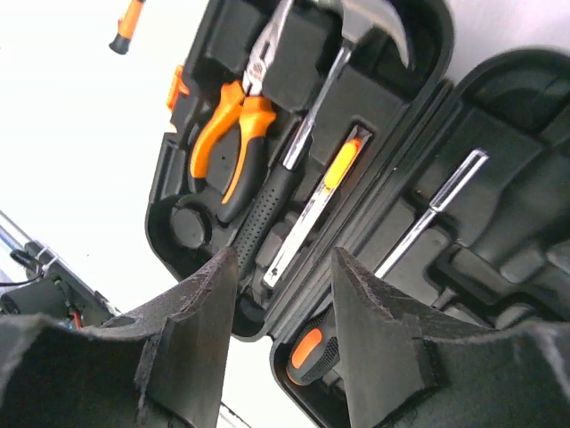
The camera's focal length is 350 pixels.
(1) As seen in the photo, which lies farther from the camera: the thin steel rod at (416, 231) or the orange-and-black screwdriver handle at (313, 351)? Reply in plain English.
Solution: Of the pair the thin steel rod at (416, 231) and the orange-and-black screwdriver handle at (313, 351), the one farther out is the orange-and-black screwdriver handle.
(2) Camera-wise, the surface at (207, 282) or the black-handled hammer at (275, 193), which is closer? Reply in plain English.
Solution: Measured from the camera, the closer of the surface at (207, 282) and the black-handled hammer at (275, 193) is the surface at (207, 282).
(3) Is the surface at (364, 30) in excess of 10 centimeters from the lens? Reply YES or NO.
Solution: YES
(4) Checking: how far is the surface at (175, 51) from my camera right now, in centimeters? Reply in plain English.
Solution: The surface at (175, 51) sits 27.9 centimeters from the camera.
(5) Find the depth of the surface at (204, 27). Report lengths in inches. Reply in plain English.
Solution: From the viewpoint of this photo, the surface at (204, 27) is 8.9 inches away.
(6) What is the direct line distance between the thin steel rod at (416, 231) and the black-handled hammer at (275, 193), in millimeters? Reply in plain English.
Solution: Between the thin steel rod at (416, 231) and the black-handled hammer at (275, 193), the distance is 92 millimeters.
